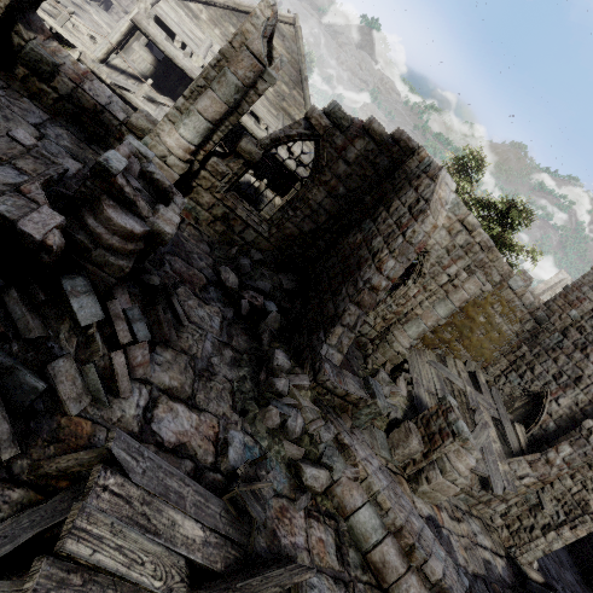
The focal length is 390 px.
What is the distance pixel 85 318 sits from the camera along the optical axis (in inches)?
215

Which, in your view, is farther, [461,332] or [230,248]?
[461,332]

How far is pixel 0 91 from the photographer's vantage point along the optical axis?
8281 millimetres

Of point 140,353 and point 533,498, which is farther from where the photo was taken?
point 533,498

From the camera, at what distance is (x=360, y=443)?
28.5 ft

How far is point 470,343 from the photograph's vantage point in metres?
15.4

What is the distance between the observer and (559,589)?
46.3 ft

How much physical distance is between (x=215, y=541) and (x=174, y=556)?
82cm

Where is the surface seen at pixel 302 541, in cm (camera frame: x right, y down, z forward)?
(13, 398, 658)

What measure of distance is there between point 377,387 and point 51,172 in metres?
7.88

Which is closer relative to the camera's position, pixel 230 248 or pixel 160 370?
pixel 160 370

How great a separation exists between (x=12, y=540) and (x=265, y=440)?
4.16 metres

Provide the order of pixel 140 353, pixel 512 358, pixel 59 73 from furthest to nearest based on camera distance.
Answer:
1. pixel 512 358
2. pixel 59 73
3. pixel 140 353

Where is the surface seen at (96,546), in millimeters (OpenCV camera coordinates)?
(-1716, 2151, 3634)

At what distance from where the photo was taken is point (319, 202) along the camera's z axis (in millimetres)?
11389

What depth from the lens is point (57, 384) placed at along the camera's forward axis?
500 centimetres

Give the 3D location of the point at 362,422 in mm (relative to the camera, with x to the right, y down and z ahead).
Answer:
(1638, 2993, 9405)

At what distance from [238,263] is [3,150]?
603 centimetres

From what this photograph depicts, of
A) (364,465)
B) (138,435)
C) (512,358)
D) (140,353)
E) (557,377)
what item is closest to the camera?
(138,435)

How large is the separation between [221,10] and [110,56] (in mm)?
4706

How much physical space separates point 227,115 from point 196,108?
762 millimetres

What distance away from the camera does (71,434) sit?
4.97 metres

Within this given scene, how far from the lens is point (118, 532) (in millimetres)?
3874
